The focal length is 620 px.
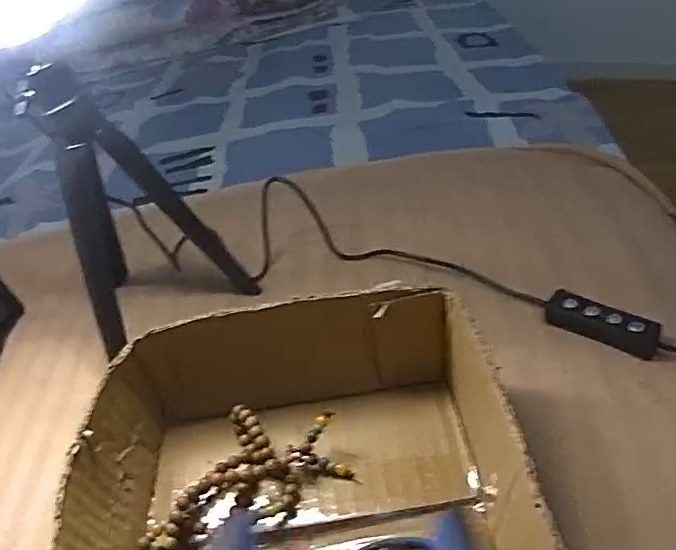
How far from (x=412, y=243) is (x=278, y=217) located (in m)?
0.118

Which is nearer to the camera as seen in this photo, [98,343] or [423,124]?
[98,343]

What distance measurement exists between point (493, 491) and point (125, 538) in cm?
16.2

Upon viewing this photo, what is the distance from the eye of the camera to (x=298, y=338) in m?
0.299

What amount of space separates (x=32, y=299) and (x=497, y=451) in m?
0.397

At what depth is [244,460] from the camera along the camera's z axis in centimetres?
27.6

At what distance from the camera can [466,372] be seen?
270mm

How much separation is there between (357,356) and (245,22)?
89.2 centimetres

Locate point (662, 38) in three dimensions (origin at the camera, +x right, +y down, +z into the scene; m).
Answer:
(0.887, -0.692, 1.460)

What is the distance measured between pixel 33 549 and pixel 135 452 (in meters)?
0.083

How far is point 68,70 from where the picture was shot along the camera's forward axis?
313 mm

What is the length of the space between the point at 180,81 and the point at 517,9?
0.960m

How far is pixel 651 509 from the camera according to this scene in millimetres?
237

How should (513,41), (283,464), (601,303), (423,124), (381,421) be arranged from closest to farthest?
1. (283,464)
2. (381,421)
3. (601,303)
4. (423,124)
5. (513,41)

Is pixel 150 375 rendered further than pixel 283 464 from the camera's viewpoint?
Yes

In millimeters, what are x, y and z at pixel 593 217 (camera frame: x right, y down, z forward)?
(189, -47, 431)

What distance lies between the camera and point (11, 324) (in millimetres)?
436

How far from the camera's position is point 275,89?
80.3 centimetres

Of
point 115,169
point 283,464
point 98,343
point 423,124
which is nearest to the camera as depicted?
point 283,464

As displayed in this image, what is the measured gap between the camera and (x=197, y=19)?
101.7 cm

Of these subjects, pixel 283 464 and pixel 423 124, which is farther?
pixel 423 124

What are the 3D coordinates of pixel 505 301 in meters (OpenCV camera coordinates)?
(0.102, 0.015, 0.367)

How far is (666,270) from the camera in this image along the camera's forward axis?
1.227 ft
